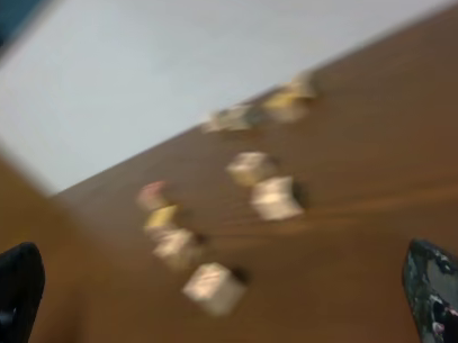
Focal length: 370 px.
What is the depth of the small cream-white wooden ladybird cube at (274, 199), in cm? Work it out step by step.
Actual size ≈ 4.3 cm
Edge pixels: (268, 179), (281, 218)
Size in the image = √((281 - 268)² + (218 - 179)²) = 41 px
Depth = focal length × actual size / size in the image = 370 × 4.3 / 41 = 38.8 cm
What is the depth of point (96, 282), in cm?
51.9
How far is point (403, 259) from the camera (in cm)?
26.4
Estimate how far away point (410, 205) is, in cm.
29.4
